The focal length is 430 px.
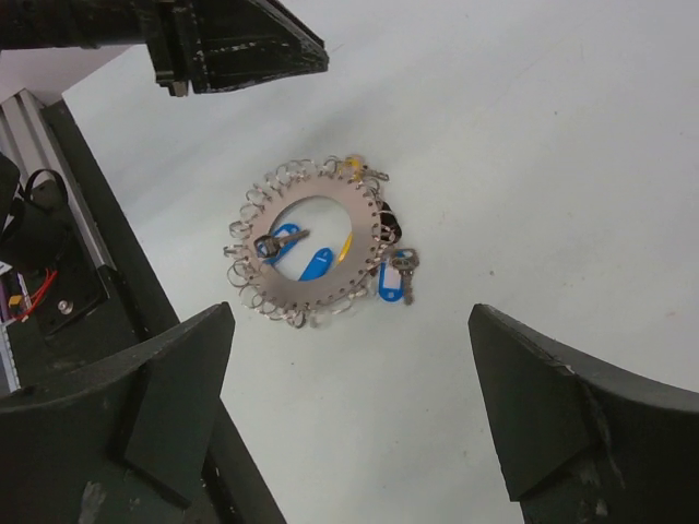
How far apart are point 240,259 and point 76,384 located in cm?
34.3

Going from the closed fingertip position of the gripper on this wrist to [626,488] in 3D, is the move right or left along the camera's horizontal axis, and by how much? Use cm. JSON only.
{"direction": "right", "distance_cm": 4.4}

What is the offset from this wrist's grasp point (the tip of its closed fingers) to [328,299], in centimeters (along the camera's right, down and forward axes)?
(-2.2, 1.4, 22.4)

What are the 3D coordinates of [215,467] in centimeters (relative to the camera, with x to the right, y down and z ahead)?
(-11.3, 16.5, 34.4)

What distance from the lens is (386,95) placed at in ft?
1.538

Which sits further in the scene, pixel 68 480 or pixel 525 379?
pixel 525 379

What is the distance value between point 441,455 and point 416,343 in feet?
0.283

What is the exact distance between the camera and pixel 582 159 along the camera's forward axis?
0.390 meters

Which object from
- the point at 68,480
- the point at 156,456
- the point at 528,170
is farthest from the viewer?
the point at 528,170

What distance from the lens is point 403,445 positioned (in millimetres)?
320

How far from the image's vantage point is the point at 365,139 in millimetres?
449

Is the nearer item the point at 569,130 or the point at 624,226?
the point at 624,226

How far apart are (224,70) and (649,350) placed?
35.6cm

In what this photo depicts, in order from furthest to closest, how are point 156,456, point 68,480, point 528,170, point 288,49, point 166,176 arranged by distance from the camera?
point 166,176 > point 528,170 > point 288,49 > point 156,456 > point 68,480

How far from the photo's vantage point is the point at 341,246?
40.1 centimetres

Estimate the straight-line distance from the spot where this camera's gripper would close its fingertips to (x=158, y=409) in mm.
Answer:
72

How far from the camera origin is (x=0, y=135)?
1.886ft

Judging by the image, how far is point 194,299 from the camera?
1.342 feet

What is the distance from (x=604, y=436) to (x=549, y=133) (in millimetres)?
399

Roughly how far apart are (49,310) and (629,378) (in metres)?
0.503

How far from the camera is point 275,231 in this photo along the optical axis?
1.382ft

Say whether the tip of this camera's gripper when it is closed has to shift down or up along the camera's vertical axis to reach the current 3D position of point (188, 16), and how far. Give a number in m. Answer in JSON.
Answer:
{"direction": "up", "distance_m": 0.151}

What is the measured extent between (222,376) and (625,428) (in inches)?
4.42

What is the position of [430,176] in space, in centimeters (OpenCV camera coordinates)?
(7.4, -8.5, 41.4)

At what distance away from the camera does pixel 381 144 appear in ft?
1.450

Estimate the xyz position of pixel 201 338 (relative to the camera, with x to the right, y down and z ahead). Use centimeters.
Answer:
(-4.3, 2.1, 11.9)

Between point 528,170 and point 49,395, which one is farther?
point 528,170
